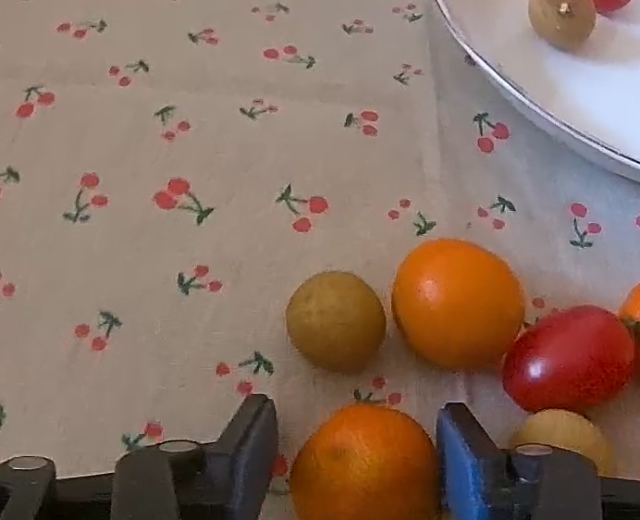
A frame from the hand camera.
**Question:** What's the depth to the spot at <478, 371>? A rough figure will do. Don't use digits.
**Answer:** nineteen centimetres

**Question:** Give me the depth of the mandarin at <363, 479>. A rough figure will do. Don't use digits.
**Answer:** thirteen centimetres

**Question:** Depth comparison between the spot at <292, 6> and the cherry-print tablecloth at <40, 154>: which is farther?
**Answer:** the spot at <292, 6>

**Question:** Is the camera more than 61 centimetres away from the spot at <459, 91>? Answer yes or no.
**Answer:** no

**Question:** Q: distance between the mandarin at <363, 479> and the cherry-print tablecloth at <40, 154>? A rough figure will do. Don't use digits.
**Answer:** fifteen centimetres

